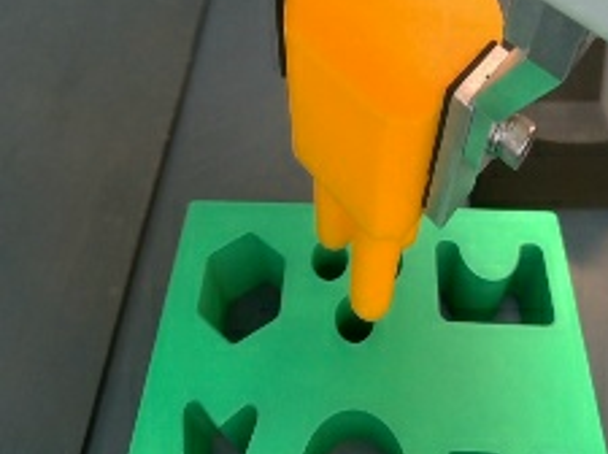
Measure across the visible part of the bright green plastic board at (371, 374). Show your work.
Physical span ≈ 22.6 cm
Endpoints: (149, 374), (587, 374)
Span in the image = 587 - 149 = 438 px
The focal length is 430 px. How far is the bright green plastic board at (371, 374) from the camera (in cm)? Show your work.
Depth = focal length * physical span / span in the image = 430 * 22.6 / 438 = 22.2 cm
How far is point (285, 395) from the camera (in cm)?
21.4
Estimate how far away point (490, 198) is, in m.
0.309
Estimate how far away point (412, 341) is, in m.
0.224
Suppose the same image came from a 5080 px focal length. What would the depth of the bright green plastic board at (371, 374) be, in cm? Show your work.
Depth = focal length * physical span / span in the image = 5080 * 22.6 / 438 = 262.1 cm
